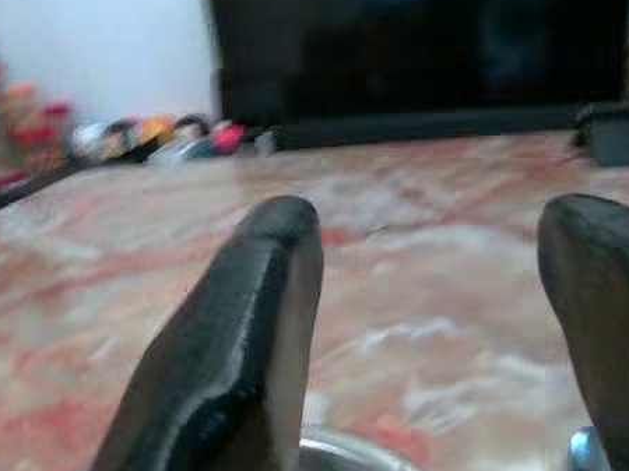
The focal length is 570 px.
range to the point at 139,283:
46.8 centimetres
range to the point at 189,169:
86.9 centimetres
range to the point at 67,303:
45.0 centimetres
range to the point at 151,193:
76.5 centimetres
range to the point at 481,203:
51.6 centimetres
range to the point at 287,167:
79.3 centimetres
